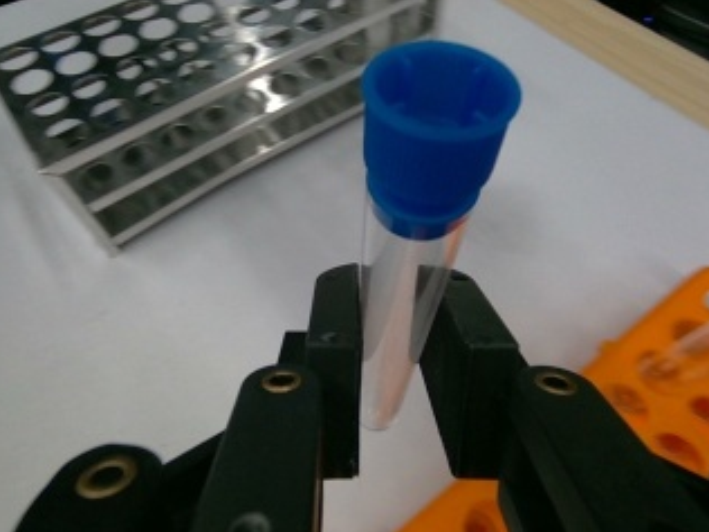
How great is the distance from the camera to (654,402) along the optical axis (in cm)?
18.1

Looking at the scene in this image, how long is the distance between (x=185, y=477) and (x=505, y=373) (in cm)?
4.8

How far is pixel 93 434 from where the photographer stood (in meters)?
0.222

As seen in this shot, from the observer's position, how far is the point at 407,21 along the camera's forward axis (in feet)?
0.988

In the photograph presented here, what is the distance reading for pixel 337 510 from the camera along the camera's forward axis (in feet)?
0.674

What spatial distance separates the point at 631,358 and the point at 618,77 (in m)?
0.245

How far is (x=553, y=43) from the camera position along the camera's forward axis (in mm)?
369

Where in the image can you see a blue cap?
(438,122)

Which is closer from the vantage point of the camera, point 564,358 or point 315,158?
point 564,358

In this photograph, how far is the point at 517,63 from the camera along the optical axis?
0.357 meters

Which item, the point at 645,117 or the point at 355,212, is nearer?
the point at 355,212

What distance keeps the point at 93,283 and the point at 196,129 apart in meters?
0.103

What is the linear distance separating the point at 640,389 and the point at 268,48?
23.2 cm

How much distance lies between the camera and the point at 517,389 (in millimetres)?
69

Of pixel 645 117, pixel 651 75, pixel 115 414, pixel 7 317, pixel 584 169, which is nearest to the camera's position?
pixel 115 414

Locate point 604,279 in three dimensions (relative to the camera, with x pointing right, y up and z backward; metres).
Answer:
(0.133, -0.007, -0.262)

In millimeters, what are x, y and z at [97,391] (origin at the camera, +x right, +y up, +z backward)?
(-126, -62, -233)

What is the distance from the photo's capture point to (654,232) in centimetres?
27.8
